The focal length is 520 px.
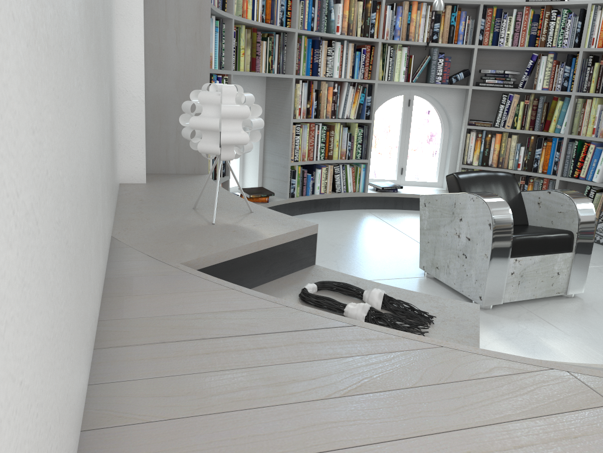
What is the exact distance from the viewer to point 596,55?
4.80 metres

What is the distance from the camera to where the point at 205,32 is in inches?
110

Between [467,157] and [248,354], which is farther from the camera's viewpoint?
[467,157]

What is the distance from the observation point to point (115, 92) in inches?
92.2

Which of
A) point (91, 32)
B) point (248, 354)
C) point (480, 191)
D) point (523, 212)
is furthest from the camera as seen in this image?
point (523, 212)

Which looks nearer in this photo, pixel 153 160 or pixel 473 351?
pixel 473 351

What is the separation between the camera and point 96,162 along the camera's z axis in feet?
4.01

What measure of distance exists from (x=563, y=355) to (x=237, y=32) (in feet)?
10.00

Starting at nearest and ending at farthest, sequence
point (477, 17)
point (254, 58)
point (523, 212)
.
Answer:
point (523, 212) → point (254, 58) → point (477, 17)

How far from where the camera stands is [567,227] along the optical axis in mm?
3264

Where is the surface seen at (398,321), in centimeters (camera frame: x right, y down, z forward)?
(31, 35, 165)

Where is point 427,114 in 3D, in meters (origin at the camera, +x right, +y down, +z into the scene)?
(7.62, -5.82, 31.64)

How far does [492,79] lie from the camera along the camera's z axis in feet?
16.6

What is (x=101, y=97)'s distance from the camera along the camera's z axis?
56.6 inches

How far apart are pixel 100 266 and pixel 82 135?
18.3 inches

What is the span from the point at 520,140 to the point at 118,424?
5226 millimetres

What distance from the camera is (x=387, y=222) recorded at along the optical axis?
16.0ft

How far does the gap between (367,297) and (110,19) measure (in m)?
1.41

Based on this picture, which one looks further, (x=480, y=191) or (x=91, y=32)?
(x=480, y=191)

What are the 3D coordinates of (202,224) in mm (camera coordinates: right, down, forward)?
(-377, 52, 1997)

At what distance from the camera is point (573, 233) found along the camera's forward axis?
127 inches

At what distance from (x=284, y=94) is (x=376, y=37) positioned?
1.11 m

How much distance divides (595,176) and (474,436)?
4.51 meters
